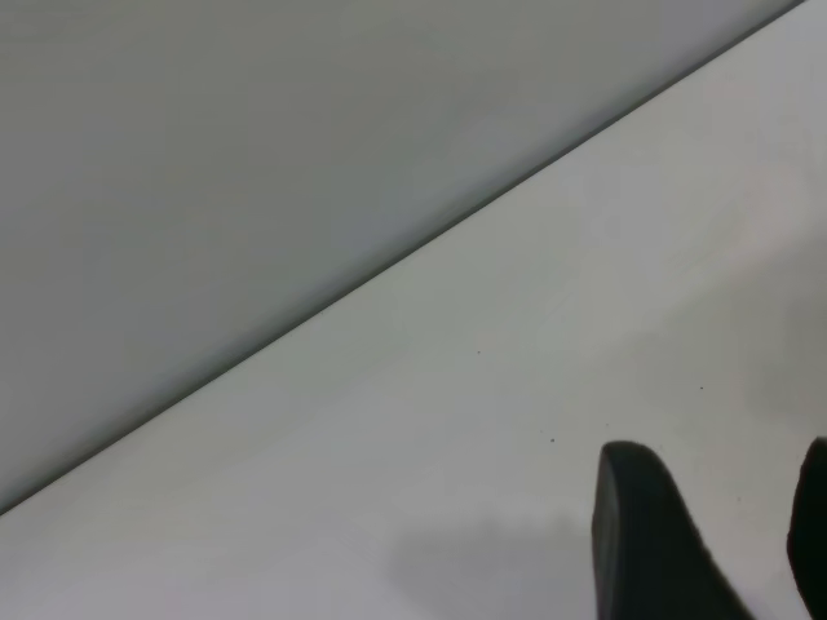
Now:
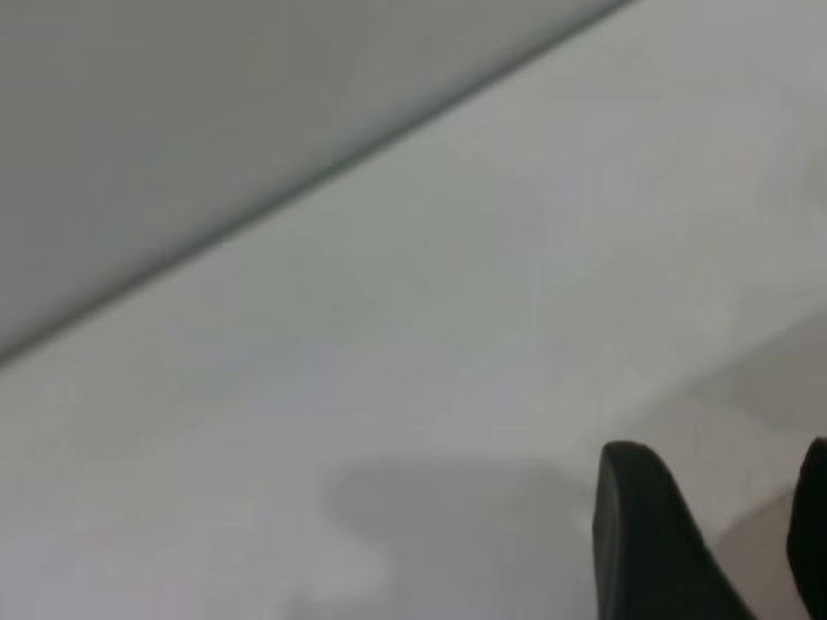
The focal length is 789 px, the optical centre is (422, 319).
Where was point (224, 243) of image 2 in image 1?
[300, 327]
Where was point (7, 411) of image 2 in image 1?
[113, 483]
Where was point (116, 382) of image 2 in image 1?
[209, 456]
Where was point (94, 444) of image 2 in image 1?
[191, 512]
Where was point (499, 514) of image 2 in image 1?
[558, 573]
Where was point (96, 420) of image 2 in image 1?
[191, 490]
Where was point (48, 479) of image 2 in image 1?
[150, 545]
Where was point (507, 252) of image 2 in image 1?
[556, 328]
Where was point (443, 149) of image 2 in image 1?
[495, 235]
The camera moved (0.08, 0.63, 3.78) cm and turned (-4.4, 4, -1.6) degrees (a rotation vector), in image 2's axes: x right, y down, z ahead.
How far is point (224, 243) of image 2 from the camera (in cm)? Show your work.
Same point in image 1: (300, 327)
Lens distortion: small
Corrected for the turn = (300, 327) rotated by (4.4, -4, 1.6) degrees = (243, 262)
Shift in x = 243 - 224 = 19 px
Pixels from centre = 243 - 422 = -179 px
Depth = (focal length * move right - pixels from centre * move ahead) / shift = (789 * 0.08 - (-179) * 3.78) / 19 = (63.12 - (-676.62)) / 19 = 739.74 / 19 = 38.9 cm
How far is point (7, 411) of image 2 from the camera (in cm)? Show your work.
Same point in image 1: (113, 483)
Lens distortion: small
Corrected for the turn = (113, 483) rotated by (4.4, -4, 1.6) degrees = (48, 415)
Shift in x = 48 - 7 = 41 px
Pixels from centre = 48 - 422 = -374 px
Depth = (focal length * move right - pixels from centre * move ahead) / shift = (789 * 0.08 - (-374) * 3.78) / 41 = (63.12 - (-1413.72)) / 41 = 1476.84 / 41 = 36.0 cm
